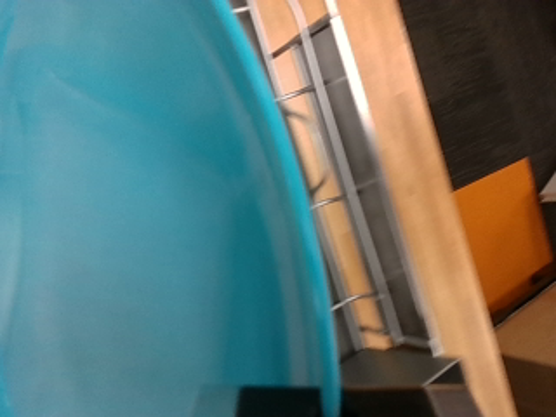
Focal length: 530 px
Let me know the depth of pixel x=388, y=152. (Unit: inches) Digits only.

20.9

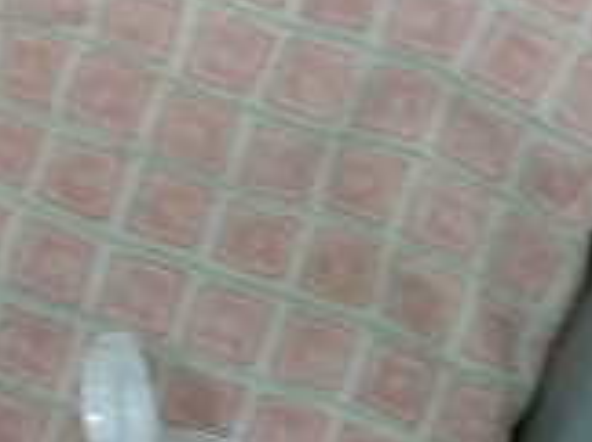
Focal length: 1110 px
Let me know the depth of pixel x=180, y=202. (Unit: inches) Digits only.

10.9

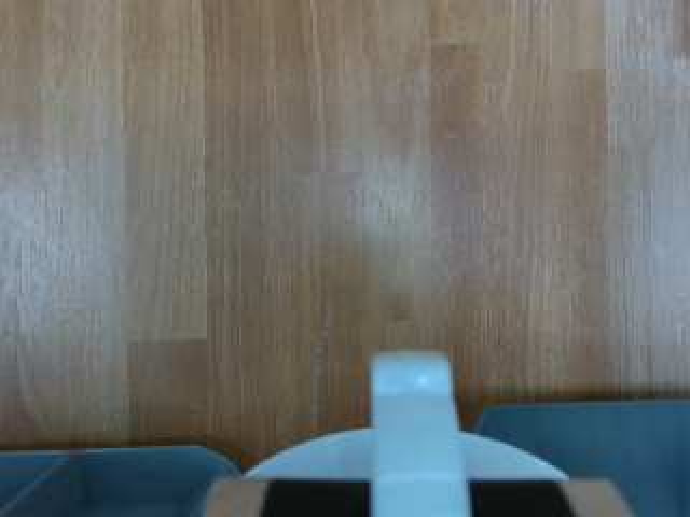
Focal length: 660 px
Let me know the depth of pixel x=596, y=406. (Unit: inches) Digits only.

8.8

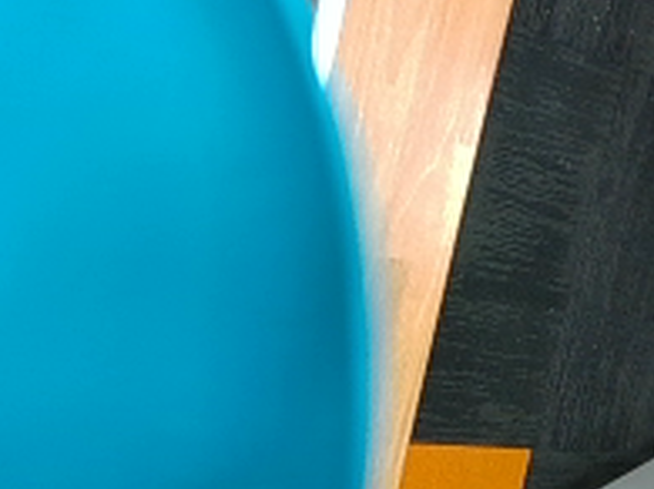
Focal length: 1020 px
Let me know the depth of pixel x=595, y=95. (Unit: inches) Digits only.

61.6

